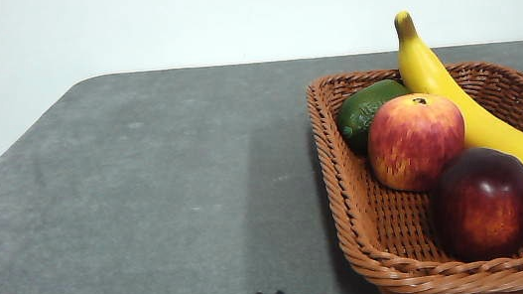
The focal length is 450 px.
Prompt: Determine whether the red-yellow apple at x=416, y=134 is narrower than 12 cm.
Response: yes

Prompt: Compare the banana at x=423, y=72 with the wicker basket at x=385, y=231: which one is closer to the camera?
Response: the wicker basket

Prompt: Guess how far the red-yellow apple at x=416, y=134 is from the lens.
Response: 31.6 cm

